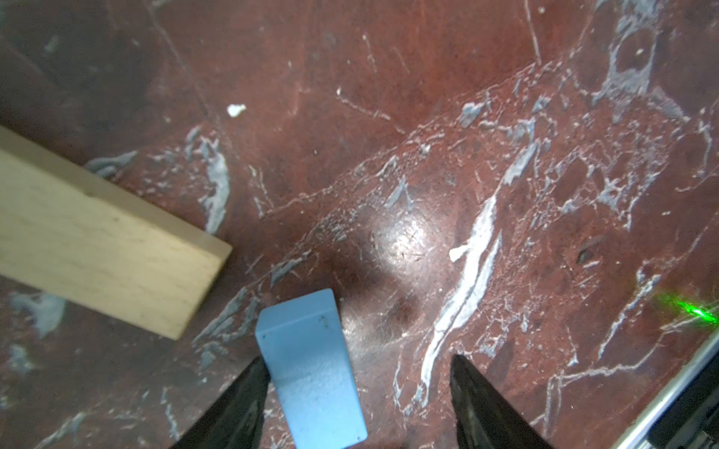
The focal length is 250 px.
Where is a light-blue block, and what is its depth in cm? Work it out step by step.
Pixel: (298, 334)
Edges: (274, 384), (350, 364)
Apparent size = √((350 - 274)² + (384 - 364)²) = 79 px
Physical size ≈ 2.8 cm
Distance = focal length · physical size / apparent size = 250 · 2.8 / 79 = 8.9 cm
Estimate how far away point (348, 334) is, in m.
0.110
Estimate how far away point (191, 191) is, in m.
0.085
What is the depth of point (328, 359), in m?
0.094
